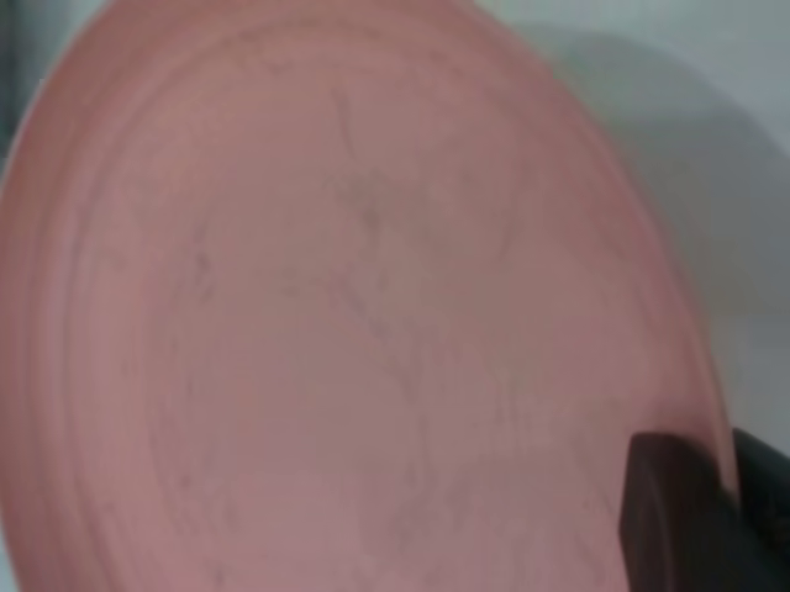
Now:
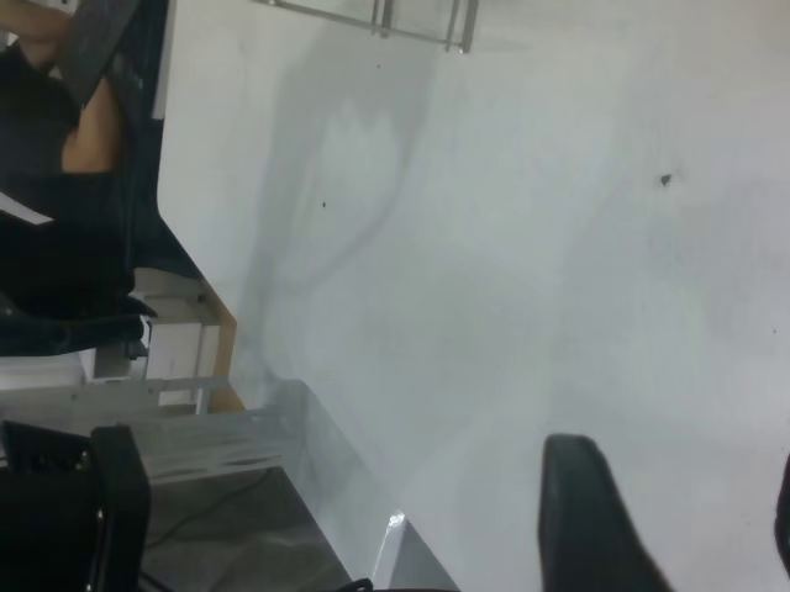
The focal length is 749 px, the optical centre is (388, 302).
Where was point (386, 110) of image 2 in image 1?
out of view
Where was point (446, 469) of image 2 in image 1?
out of view
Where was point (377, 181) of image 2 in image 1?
out of view
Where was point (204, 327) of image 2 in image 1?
out of view
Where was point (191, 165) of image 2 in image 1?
out of view
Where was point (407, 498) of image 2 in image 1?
out of view
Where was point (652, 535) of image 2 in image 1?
out of view
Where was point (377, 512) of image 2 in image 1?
out of view
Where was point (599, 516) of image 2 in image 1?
on the gripper
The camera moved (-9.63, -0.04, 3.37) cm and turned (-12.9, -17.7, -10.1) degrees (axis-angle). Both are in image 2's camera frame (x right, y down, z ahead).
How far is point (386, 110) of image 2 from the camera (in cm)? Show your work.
Same point in image 1: out of view, so can't triangulate
Depth by eye ≈ 46.0 cm
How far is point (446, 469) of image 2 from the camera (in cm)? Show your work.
Same point in image 1: out of view, so can't triangulate
Depth by eye ≈ 41.5 cm
